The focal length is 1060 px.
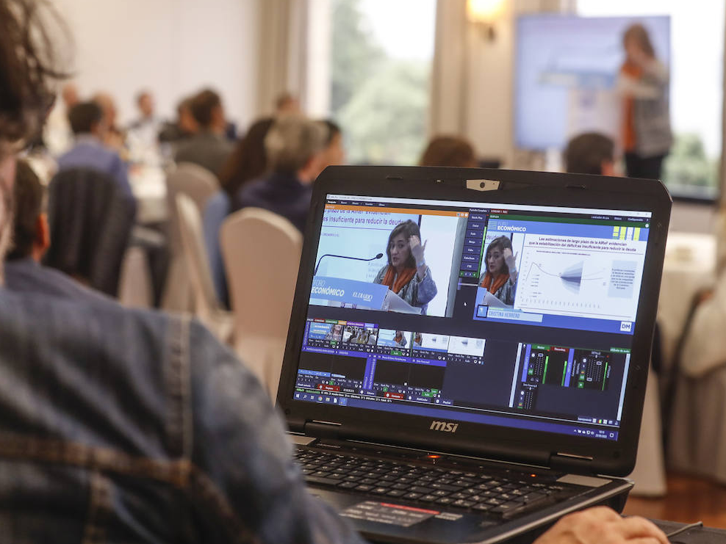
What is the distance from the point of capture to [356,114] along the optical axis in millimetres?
9870

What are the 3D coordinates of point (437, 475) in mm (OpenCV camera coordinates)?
(78, 213, 1116)

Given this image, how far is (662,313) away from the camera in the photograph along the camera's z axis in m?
4.21

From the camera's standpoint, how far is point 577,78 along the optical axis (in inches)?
269

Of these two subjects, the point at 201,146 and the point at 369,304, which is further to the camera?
the point at 201,146

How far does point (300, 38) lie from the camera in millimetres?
10103

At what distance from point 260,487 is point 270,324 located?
331 centimetres

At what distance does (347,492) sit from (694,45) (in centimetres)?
655

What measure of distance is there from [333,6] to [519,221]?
355 inches

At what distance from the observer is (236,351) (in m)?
4.13

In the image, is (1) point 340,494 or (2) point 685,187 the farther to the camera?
(2) point 685,187

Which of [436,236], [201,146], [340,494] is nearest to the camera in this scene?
[340,494]

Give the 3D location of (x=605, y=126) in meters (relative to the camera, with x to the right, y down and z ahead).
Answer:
(1.51, -0.91, 6.61)

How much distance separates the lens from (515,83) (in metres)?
7.22

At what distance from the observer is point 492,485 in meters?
1.08

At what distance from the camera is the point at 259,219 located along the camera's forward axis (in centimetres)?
372

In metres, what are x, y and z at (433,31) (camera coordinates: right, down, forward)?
(0.57, -1.93, 8.53)

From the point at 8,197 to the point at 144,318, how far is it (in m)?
0.15

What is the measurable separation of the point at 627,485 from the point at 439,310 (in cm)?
29

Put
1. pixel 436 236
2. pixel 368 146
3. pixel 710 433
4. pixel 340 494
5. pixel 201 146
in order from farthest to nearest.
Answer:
pixel 368 146 → pixel 201 146 → pixel 710 433 → pixel 436 236 → pixel 340 494

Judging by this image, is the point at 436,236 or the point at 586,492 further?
the point at 436,236

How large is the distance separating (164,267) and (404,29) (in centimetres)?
419

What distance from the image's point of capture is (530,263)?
1.23 meters
